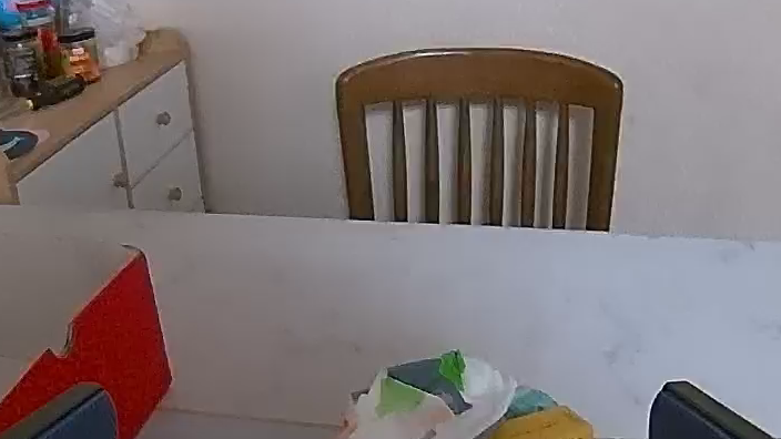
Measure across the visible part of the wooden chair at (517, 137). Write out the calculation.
Physical size ≈ 43.0 cm
Opposite edges: (338, 129), (618, 143)
Apparent size = √((618 - 338)² + (143 - 129)²) = 280 px
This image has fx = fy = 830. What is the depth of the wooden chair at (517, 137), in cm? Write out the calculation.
Distance = focal length · physical size / apparent size = 830 · 43.0 / 280 = 127.5 cm
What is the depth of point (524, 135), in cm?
129.1
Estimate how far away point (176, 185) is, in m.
1.376
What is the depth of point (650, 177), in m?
1.385
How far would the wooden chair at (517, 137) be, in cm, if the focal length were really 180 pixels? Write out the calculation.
Distance = focal length · physical size / apparent size = 180 · 43.0 / 280 = 27.6 cm
